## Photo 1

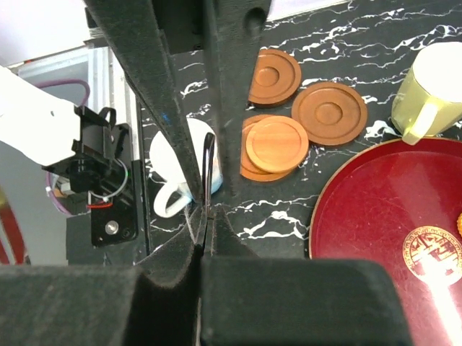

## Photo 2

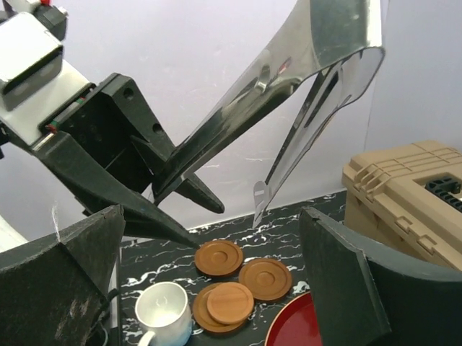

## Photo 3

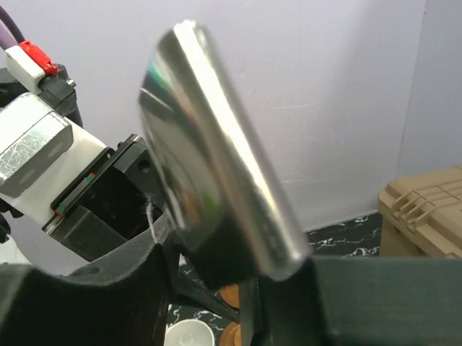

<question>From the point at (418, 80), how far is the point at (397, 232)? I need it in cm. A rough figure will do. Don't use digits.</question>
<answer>Thirty-eight centimetres</answer>
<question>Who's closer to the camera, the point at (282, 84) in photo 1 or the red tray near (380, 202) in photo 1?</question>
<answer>The red tray near (380, 202) in photo 1</answer>
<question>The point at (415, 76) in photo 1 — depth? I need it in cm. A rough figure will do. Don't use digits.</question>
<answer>Thirty-five centimetres</answer>
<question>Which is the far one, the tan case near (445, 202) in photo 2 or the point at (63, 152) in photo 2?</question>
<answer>The tan case near (445, 202) in photo 2</answer>
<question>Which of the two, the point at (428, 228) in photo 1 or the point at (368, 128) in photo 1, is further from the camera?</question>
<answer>The point at (368, 128) in photo 1</answer>
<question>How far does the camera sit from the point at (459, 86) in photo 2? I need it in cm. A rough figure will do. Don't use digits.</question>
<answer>Sixty-four centimetres</answer>
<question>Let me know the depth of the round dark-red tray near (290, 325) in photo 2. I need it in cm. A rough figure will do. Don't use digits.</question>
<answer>Fifty-six centimetres</answer>
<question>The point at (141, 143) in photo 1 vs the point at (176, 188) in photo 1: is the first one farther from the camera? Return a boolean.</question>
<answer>True</answer>
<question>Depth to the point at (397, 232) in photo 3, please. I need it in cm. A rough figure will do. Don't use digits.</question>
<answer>Sixty centimetres</answer>
